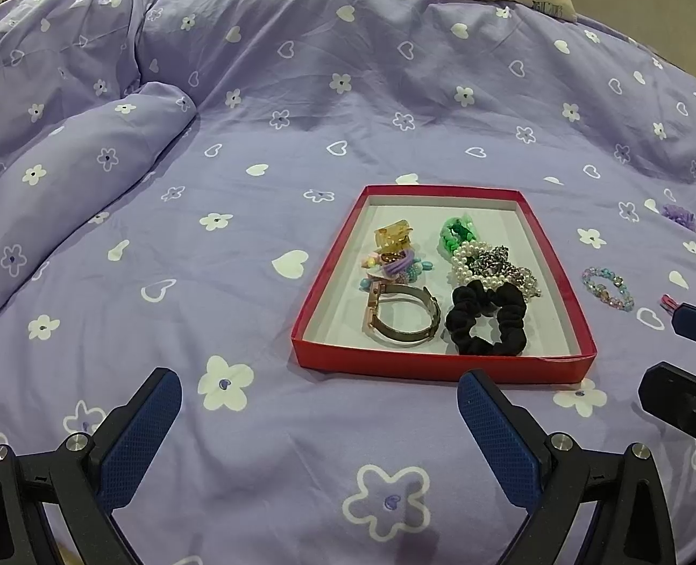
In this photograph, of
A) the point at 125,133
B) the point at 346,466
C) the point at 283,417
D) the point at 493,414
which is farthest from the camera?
the point at 125,133

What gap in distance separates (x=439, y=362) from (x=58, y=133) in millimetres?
671

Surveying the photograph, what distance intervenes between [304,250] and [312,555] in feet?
0.916

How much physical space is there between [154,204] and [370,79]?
1.466 ft

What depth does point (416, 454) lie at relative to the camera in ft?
0.503

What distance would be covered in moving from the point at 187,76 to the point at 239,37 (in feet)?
0.542

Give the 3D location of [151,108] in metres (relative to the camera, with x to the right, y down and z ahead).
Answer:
(-0.391, -0.354, 0.520)

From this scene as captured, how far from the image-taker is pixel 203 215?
0.412 m

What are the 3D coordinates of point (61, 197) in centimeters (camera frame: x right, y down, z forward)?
(-43.1, -12.9, 35.3)

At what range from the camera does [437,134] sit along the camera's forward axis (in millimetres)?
545

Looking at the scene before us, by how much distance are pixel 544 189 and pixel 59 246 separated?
2.423 ft

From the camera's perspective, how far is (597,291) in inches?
10.31

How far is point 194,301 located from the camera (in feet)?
0.903

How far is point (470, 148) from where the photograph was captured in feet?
1.694

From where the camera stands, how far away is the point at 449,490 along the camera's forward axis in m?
0.134

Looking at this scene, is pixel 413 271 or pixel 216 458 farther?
pixel 413 271

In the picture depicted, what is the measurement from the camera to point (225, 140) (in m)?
0.583

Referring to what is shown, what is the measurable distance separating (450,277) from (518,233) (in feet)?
0.421

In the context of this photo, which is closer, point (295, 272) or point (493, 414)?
point (493, 414)

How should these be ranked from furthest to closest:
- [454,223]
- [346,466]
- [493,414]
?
[454,223] > [346,466] > [493,414]

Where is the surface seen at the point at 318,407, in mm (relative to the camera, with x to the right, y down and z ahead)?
(-17, 78, 197)

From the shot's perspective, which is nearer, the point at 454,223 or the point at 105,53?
the point at 454,223

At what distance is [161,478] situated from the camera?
0.518ft
